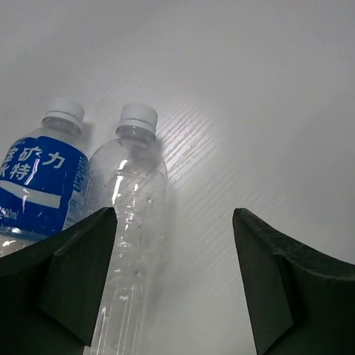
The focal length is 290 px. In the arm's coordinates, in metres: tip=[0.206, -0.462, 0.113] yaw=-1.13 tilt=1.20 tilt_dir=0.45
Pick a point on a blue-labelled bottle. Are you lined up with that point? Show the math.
Blue-labelled bottle: pixel (37, 186)
Where the gripper would land if lowered straight down: (179, 237)
Offset right in the picture ≈ -0.095 m
Offset up in the picture ≈ 0.027 m
Picture right, in the arm's axes = (cos(yaw), sin(yaw)) = (cos(-1.13), sin(-1.13)) = (0.427, -0.904)
Picture up, in the arm's axes = (-sin(yaw), cos(yaw)) = (0.904, 0.427)
Move = offset right * picture right + offset up * picture up = -0.095 * (0.427, -0.904) + 0.027 * (0.904, 0.427) = (-0.016, 0.097) m
New position = tip + move = (0.206, -0.462) + (-0.016, 0.097) = (0.190, -0.365) m
Distance to move = sqrt((-0.016)^2 + 0.097^2) = 0.098 m
Lined up (within 0.02 m)? 0.098 >= 0.02, so no
